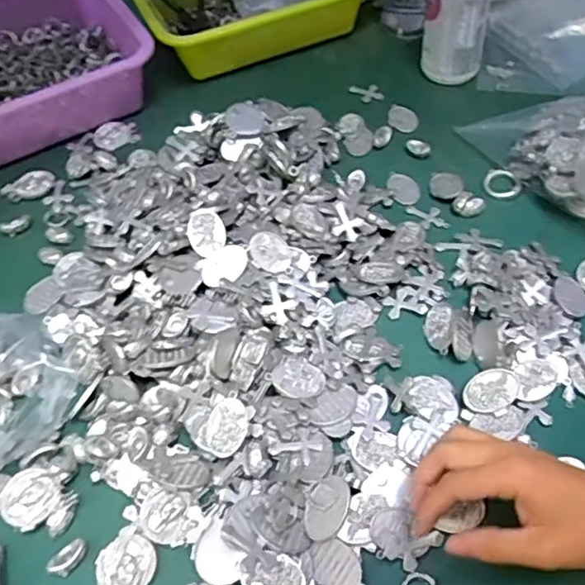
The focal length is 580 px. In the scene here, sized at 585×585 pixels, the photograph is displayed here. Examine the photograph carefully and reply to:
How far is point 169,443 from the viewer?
43.7 cm

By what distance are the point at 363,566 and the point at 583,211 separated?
0.369 metres

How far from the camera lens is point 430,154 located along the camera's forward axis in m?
0.602

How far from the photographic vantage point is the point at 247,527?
38.6 centimetres

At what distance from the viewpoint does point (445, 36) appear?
0.628 meters

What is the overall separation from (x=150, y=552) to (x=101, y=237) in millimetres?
281

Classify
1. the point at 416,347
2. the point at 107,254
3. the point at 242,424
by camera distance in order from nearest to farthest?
1. the point at 242,424
2. the point at 416,347
3. the point at 107,254

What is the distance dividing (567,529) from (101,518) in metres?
0.304

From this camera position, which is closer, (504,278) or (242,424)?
(242,424)

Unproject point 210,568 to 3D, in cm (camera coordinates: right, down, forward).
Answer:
(-5.2, 17.7, 38.3)

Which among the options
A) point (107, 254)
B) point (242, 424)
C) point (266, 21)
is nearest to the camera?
point (242, 424)

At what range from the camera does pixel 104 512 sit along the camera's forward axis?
1.384 ft

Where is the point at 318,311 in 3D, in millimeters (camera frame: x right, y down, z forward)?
(23, 16, 483)

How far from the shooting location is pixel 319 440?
428 millimetres

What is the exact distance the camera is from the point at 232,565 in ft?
1.250

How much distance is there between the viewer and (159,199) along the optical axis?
0.566 m

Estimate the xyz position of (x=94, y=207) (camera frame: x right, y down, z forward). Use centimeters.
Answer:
(-19.0, -8.3, 58.4)

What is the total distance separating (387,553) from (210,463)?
13.8 cm

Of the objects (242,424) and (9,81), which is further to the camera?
(9,81)

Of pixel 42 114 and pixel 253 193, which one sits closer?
pixel 253 193

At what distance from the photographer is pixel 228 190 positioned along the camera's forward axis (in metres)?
0.565

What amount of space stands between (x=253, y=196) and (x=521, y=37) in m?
0.420

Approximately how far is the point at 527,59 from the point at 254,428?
0.544 metres
